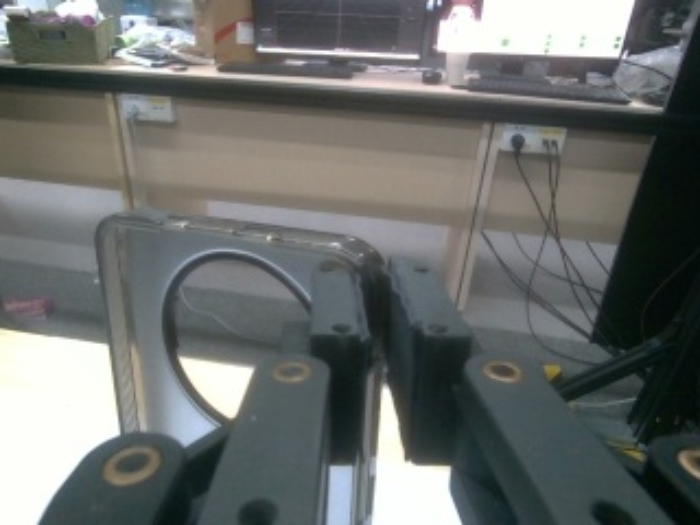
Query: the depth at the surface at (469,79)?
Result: It's about 1.523 m away.
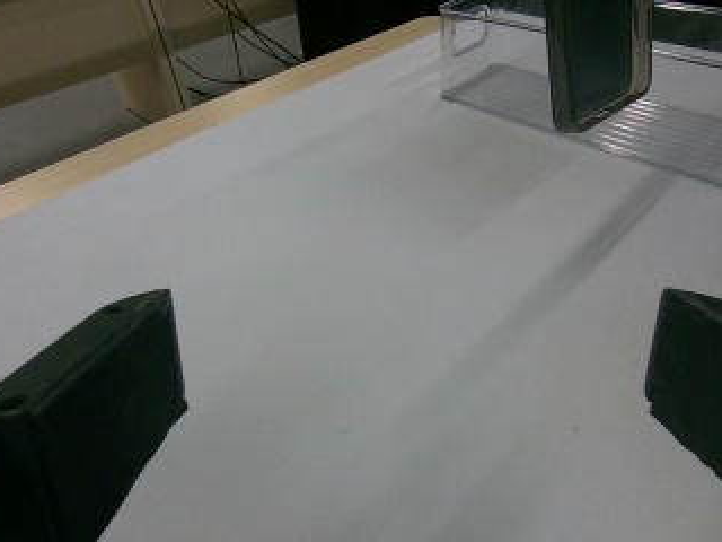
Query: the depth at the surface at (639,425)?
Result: It's about 0.199 m away.
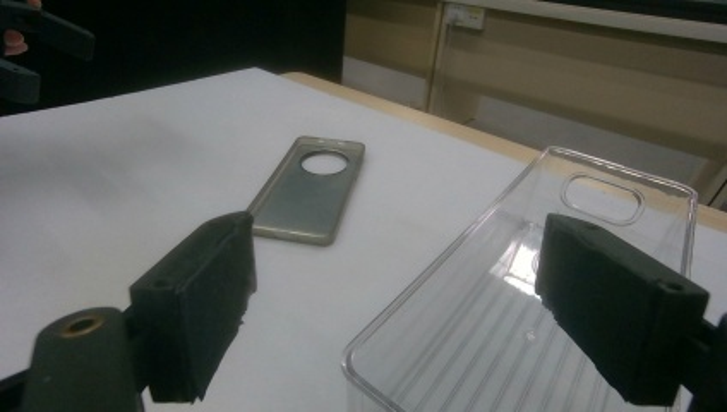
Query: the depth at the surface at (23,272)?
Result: It's about 0.257 m away.
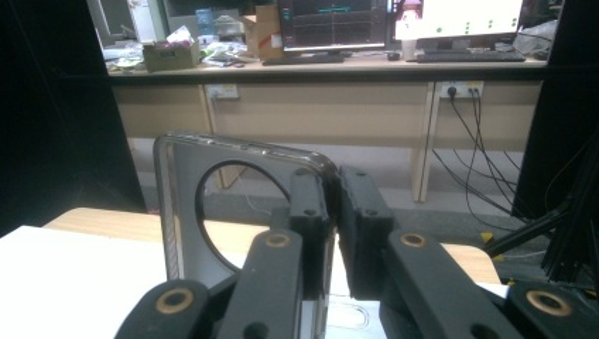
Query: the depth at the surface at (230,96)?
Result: It's about 1.693 m away.
